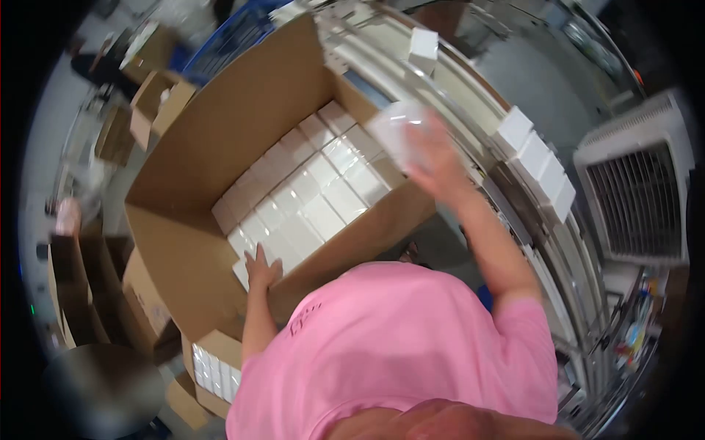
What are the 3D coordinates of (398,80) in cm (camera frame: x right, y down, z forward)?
(9.6, -37.2, 50.8)

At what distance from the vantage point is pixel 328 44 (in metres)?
0.529

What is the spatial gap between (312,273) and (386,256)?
78.8cm

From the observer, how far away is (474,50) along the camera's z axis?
138.7cm

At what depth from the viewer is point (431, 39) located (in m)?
0.416

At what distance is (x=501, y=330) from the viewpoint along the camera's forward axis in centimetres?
21.3

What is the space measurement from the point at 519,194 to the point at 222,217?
3.026ft

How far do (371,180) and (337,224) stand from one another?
147 millimetres

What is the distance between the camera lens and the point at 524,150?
395 mm

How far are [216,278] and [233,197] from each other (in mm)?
280

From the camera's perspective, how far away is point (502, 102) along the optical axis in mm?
474

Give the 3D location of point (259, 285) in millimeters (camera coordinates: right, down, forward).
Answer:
(-224, 142, 441)

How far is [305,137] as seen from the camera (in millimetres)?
673

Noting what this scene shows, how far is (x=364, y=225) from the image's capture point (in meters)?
0.500

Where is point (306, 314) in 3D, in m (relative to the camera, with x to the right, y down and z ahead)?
(-0.072, 0.122, 0.267)

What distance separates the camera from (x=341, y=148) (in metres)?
0.671
